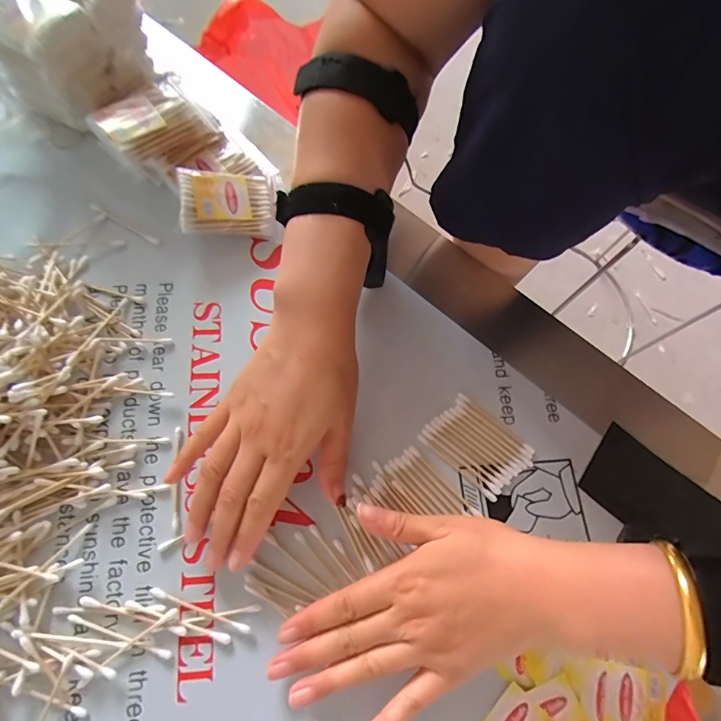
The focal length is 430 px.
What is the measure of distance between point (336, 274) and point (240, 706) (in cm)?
28.1

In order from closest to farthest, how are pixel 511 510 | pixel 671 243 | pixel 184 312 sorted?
1. pixel 511 510
2. pixel 184 312
3. pixel 671 243

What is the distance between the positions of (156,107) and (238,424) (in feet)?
0.911

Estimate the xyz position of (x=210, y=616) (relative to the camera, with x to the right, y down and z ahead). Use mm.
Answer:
(-100, 171, 287)

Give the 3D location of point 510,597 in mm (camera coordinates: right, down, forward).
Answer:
(85, 135, 243)

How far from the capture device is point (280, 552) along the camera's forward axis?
298mm

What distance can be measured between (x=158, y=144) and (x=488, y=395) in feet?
1.124

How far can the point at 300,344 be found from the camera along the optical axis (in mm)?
273

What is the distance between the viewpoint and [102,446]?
12.19 inches

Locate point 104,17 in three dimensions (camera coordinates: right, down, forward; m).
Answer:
(-0.223, -0.299, 0.374)

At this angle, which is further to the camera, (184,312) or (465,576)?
(184,312)

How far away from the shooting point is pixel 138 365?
1.110 ft

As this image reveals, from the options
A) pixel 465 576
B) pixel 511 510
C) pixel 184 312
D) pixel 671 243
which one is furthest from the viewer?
pixel 671 243

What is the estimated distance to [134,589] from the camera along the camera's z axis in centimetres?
29.1

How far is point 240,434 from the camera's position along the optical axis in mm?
280

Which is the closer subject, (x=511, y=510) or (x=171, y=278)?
(x=511, y=510)

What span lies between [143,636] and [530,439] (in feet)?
0.999

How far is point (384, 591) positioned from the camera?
10.54 inches

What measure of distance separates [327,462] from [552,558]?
0.475ft

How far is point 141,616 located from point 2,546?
10.2 centimetres

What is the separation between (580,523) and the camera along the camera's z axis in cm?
31.8

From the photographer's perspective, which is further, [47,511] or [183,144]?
[183,144]

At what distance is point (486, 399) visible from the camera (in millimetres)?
347
